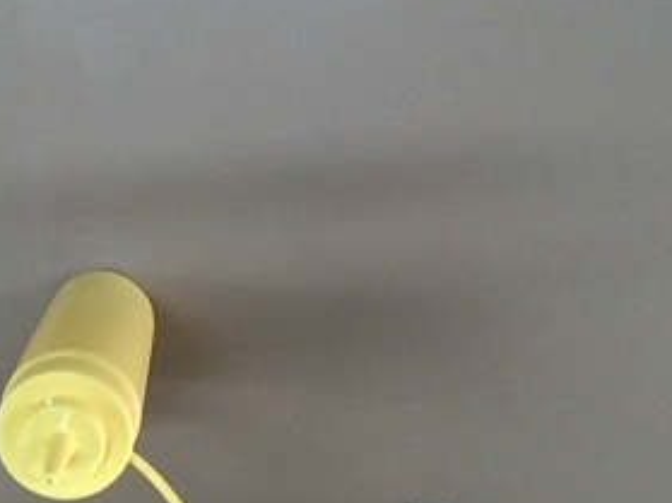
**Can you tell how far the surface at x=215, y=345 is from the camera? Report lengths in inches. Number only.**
22.5

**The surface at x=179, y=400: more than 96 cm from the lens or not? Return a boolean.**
false

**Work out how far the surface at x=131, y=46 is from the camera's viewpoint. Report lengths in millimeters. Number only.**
521

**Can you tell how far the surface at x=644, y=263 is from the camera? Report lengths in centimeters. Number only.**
59.4

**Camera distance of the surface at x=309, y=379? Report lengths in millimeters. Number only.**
584

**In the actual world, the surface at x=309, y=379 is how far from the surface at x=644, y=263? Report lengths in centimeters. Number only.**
21.3

